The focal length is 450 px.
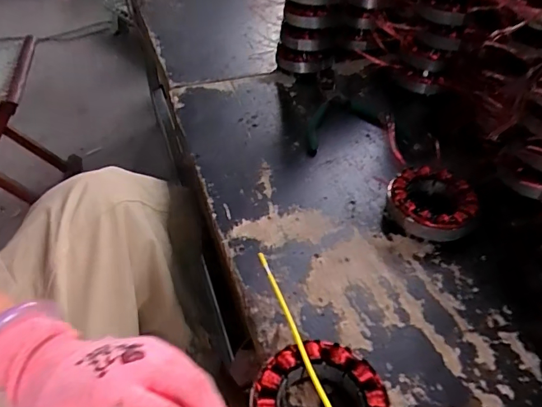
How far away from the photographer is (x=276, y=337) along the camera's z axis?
0.35 meters

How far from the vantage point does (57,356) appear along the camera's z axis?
0.28m

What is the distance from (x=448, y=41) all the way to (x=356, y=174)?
0.23m

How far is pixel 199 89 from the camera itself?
2.133ft

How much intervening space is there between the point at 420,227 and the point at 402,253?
3.3 centimetres

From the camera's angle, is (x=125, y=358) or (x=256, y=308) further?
(x=256, y=308)

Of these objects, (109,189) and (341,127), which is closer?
(109,189)

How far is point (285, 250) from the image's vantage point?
419 mm

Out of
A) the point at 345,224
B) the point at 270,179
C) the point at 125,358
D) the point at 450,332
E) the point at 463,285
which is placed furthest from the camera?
the point at 270,179

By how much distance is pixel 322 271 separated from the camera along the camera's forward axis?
15.78 inches

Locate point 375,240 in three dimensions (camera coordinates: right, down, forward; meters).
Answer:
(0.101, 0.035, 0.432)

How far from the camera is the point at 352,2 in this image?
0.63 m

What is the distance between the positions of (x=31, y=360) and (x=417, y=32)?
1.883 feet

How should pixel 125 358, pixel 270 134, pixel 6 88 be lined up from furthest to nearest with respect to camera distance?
pixel 6 88 → pixel 270 134 → pixel 125 358

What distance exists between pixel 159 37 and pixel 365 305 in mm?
651

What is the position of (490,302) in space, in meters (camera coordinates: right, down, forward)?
(0.186, 0.084, 0.381)

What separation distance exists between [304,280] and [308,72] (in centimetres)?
37.8

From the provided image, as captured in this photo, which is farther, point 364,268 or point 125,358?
point 364,268

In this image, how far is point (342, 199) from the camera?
475 mm

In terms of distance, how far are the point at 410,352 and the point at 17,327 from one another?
0.28 metres

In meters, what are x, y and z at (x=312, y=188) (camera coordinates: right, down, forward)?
(0.045, -0.016, 0.490)

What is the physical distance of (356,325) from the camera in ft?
1.18

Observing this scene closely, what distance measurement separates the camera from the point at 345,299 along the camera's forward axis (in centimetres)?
37.8
